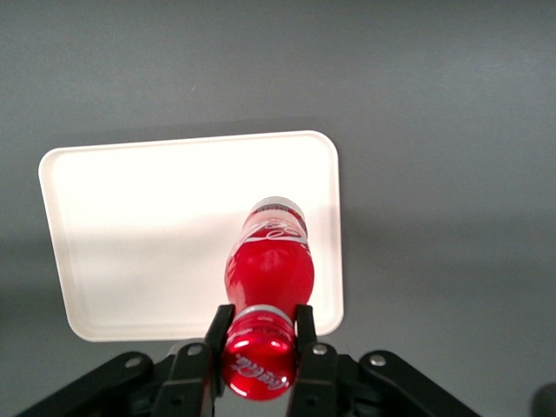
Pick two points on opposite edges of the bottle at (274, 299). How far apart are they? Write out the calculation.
Physical span ≈ 3.8 cm
Endpoints: (229, 298), (308, 300)
Span in pixels = √((308 - 229)² + (300 - 298)²) = 79 px
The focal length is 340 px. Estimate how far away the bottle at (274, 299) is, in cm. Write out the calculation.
Depth = focal length × physical span / span in pixels = 340 × 3.8 / 79 = 16.4 cm
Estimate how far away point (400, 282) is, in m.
0.443
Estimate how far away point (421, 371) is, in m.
0.465
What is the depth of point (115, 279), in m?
0.453
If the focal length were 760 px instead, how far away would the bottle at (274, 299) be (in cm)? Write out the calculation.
Depth = focal length × physical span / span in pixels = 760 × 3.8 / 79 = 36.6 cm
